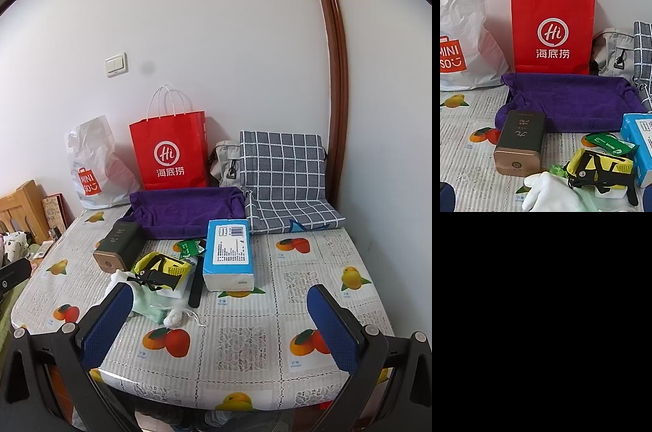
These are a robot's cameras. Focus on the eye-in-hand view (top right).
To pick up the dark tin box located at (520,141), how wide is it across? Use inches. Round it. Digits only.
3
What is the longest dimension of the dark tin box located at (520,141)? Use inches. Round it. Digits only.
5
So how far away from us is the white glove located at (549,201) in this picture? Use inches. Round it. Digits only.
13
